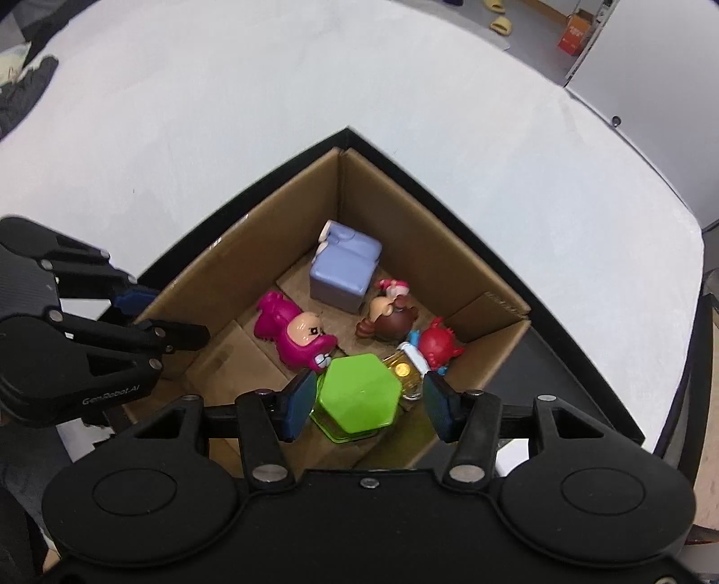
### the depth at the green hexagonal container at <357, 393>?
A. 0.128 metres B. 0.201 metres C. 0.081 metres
B

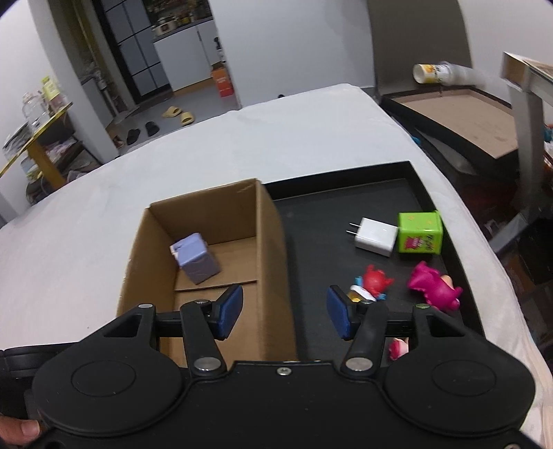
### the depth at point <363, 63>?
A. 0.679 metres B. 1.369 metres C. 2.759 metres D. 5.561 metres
B

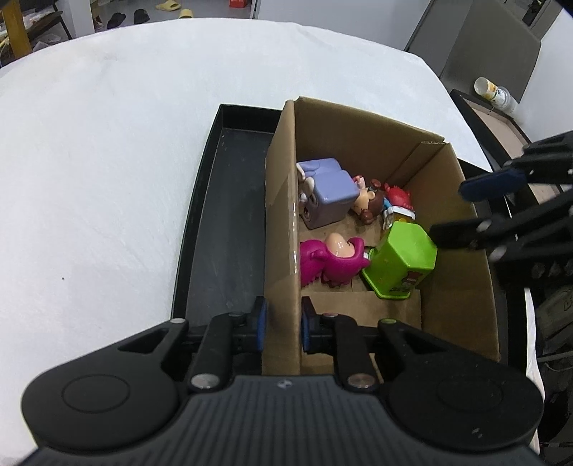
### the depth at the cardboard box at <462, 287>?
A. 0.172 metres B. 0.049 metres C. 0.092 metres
A

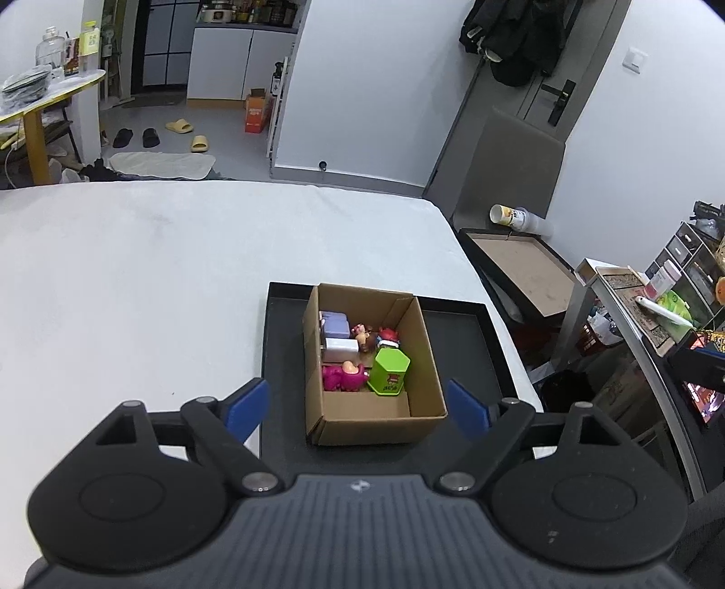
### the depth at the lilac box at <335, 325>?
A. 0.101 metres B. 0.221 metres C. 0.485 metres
C

